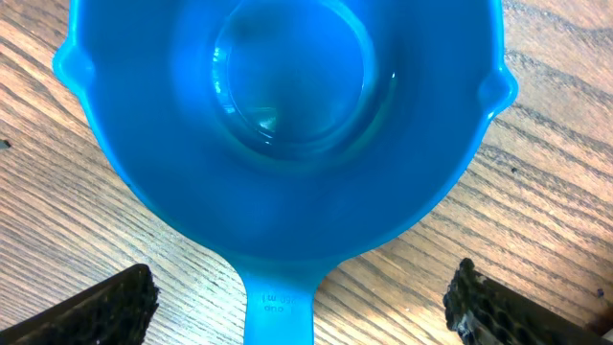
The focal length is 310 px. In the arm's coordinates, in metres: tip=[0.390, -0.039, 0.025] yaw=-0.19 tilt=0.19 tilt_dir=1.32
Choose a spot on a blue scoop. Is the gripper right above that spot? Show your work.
Blue scoop: at (290, 114)
Where the gripper would land: (304, 283)
Error right in the picture ≈ -0.005 m
Error up in the picture ≈ 0.049 m
Picture right, in the arm's axes = (cos(yaw), sin(yaw)) = (cos(-0.19), sin(-0.19)) = (0.982, -0.189)
Picture up, in the arm's axes = (-sin(yaw), cos(yaw)) = (0.189, 0.982)
Move = error right * picture right + error up * picture up = -0.005 * (0.982, -0.189) + 0.049 * (0.189, 0.982) = (0.004, 0.049) m
Goal = tip + move = (0.390, -0.039) + (0.004, 0.049) = (0.394, 0.010) m
Distance to move = sqrt(0.004^2 + 0.049^2) = 0.049 m
Lined up (within 0.02 m)? 0.049 >= 0.02, so no
